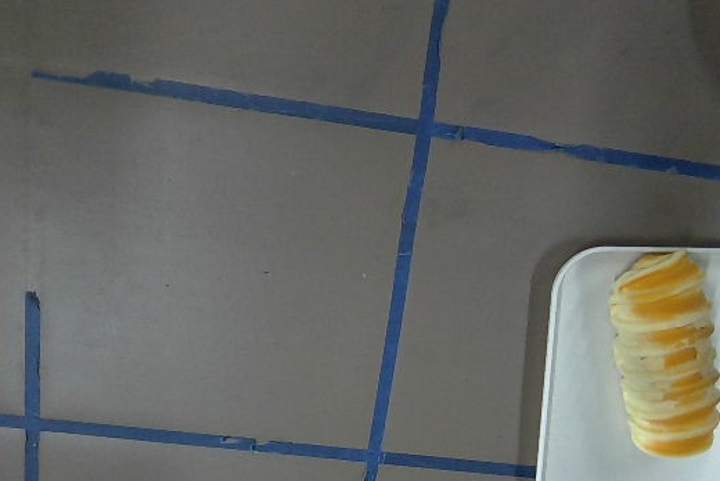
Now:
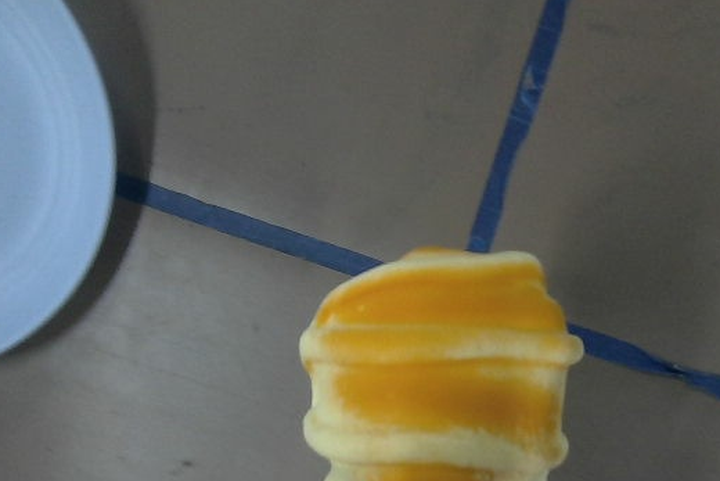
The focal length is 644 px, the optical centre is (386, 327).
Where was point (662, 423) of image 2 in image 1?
[554, 180]
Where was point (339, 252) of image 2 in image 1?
[341, 110]
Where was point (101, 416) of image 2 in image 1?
[203, 253]
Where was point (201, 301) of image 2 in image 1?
[255, 161]
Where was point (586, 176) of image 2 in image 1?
[487, 33]
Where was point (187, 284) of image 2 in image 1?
[243, 151]
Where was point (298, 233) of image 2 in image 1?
[312, 102]
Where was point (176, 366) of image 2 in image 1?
[247, 208]
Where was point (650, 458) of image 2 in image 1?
[551, 203]
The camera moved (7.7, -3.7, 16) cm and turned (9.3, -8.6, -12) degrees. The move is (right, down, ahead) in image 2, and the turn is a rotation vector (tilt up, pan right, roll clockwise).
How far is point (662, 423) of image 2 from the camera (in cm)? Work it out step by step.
Same point in image 1: (554, 180)
Lens distortion: small
Corrected for the turn = (554, 180) rotated by (-9.3, 8.6, 12) degrees = (675, 331)
Disparity in y = 331 - 423 = -92 px
Pixels from centre = 331 - 327 = 4 px
Depth = (focal length · move down - pixels from centre · move ahead) / disparity = (644 · (-3.7) - 4 · 16) / (-92) = (-2382.8 - 64) / (-92) = -2446.8 / (-92) = 26.6 cm
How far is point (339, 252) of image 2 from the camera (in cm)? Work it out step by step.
Same point in image 1: (341, 110)
Lens distortion: small
Corrected for the turn = (341, 110) rotated by (-9.3, 8.6, 12) degrees = (471, 225)
Disparity in x = 471 - 339 = 132 px
Pixels from centre = 471 - 386 = 85 px
Depth = (focal length · move right - pixels from centre · move ahead) / disparity = (644 · 7.7 - 85 · 16) / 132 = (4958.8 - 1360) / 132 = 3598.8 / 132 = 27.3 cm
